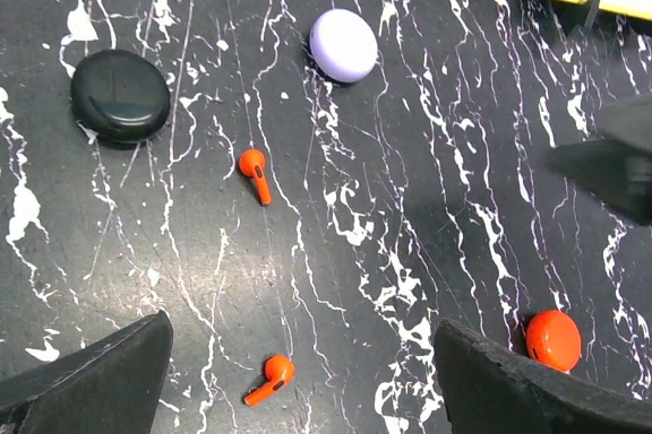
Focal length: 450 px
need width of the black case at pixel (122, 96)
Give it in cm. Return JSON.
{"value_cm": 4.9}
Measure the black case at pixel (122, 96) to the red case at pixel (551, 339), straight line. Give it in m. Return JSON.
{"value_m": 0.336}
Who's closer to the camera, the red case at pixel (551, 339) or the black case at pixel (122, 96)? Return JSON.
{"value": "black case"}
